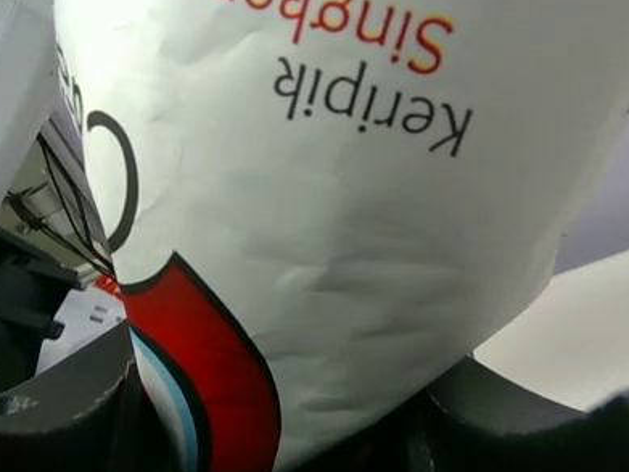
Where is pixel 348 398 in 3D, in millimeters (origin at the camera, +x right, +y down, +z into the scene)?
(4, 21, 84)

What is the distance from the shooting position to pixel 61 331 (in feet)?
1.153

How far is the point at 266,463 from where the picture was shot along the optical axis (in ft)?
0.288

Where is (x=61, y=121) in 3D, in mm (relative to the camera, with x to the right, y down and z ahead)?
(-271, -122, 654)

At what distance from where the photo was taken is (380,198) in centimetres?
7.2

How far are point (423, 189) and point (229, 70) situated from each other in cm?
2.6

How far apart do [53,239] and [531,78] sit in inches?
28.04

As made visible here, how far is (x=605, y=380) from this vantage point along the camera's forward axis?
532mm

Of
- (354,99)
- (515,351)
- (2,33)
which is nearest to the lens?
(354,99)

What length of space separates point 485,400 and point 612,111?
1.48 inches

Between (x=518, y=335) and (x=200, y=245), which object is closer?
(x=200, y=245)

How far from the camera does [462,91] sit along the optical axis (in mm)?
68

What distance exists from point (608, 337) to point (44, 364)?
46.5 cm

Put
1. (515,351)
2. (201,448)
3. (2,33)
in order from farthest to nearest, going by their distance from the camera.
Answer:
(515,351), (2,33), (201,448)

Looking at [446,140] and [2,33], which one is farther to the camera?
[2,33]

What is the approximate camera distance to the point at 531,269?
85mm

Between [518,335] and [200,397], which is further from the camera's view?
[518,335]

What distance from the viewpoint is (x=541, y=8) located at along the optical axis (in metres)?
0.067

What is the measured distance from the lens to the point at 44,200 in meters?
0.685

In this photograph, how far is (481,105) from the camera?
0.228 feet

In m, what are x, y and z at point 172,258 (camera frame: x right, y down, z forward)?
(-0.018, 0.003, 0.078)

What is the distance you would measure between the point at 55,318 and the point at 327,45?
13.23 inches
